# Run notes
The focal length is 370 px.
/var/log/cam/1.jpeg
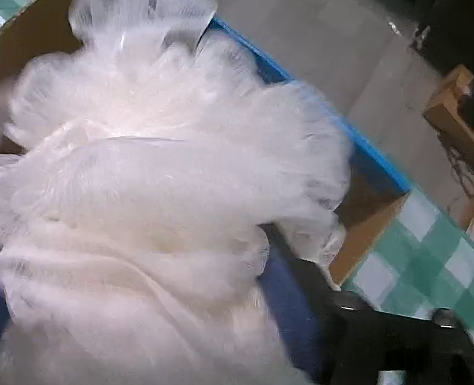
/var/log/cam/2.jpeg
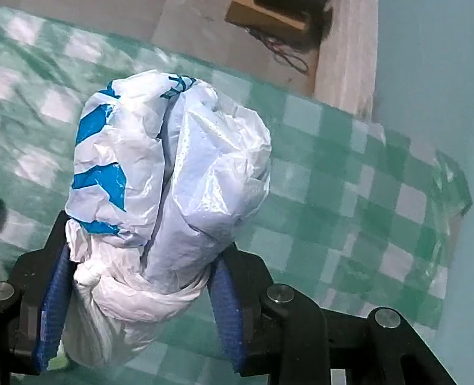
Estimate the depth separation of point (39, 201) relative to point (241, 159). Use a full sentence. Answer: Point (39, 201) is farther from the camera than point (241, 159) by 0.190 meters.
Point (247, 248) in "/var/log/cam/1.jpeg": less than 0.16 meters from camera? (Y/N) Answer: Y
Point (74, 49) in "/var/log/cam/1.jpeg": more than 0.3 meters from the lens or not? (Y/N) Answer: N
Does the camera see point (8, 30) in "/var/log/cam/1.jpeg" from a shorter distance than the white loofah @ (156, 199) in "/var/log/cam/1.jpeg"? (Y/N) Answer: N
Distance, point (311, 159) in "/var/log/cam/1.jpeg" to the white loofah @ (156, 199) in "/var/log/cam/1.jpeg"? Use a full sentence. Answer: A string stretched from point (311, 159) in "/var/log/cam/1.jpeg" to the white loofah @ (156, 199) in "/var/log/cam/1.jpeg" would measure 0.057 meters.
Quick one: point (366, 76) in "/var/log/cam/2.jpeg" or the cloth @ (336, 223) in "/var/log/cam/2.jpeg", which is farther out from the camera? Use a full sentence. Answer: Between point (366, 76) in "/var/log/cam/2.jpeg" and the cloth @ (336, 223) in "/var/log/cam/2.jpeg", the one that lies farther from the camera is point (366, 76) in "/var/log/cam/2.jpeg".
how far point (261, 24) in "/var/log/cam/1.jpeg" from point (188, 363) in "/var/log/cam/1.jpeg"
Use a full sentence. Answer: The 3D distance between point (261, 24) in "/var/log/cam/1.jpeg" and point (188, 363) in "/var/log/cam/1.jpeg" comes to 1.083 meters.
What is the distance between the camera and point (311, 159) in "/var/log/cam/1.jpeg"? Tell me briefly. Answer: The depth of point (311, 159) in "/var/log/cam/1.jpeg" is 0.128 meters.
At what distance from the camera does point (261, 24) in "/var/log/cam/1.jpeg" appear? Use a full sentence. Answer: Seen from the camera, point (261, 24) in "/var/log/cam/1.jpeg" lies at a depth of 1.028 meters.
